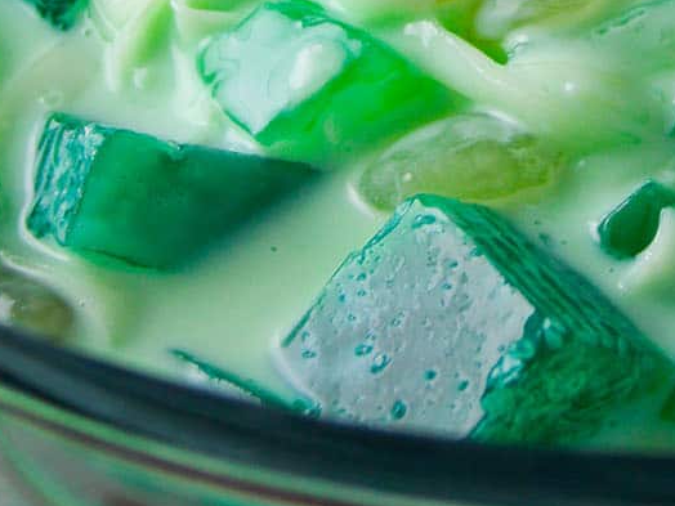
> From this vantage point, how far off is the spot at pixel (x=179, y=43)? Report lengths in cm. Just the number.
35
> Does the spot at pixel (x=245, y=438) appear closer to the camera than the dark green jelly cube near (x=469, y=334) in this picture? (yes/no)
Yes.
> How far from the camera would you say the spot at pixel (x=481, y=108) is? Report lengths in cm. Just the number.
35
